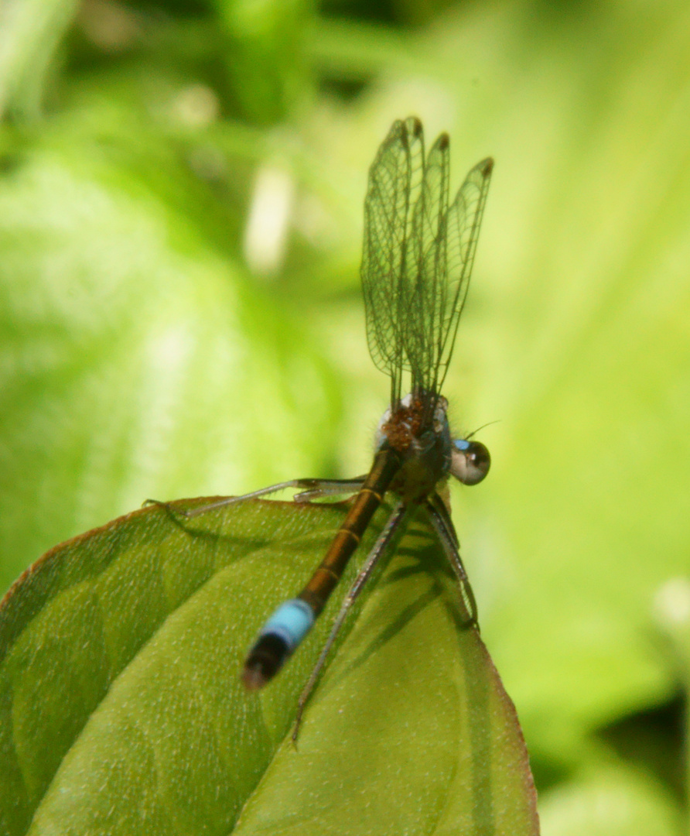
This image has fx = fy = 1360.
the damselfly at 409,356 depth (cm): 7.2
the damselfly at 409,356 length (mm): 33
